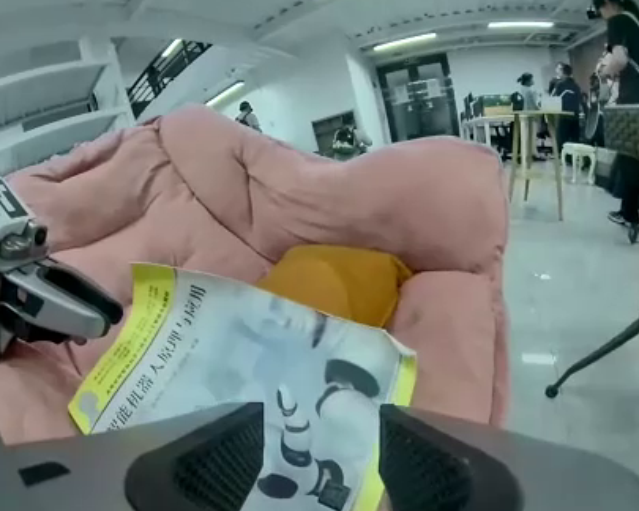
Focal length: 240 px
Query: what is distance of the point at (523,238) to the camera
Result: roughly 115.4 cm
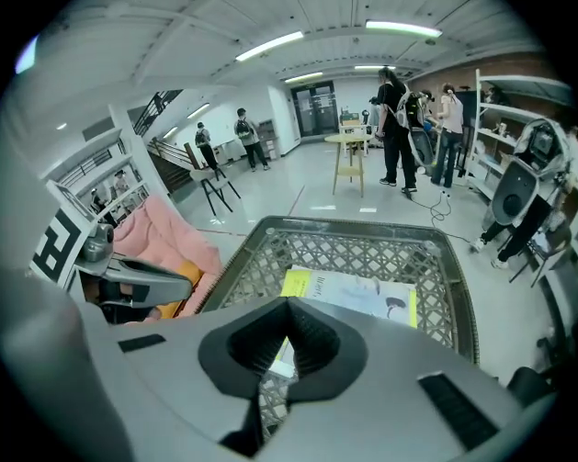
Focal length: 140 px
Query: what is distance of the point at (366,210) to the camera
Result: roughly 143.6 cm
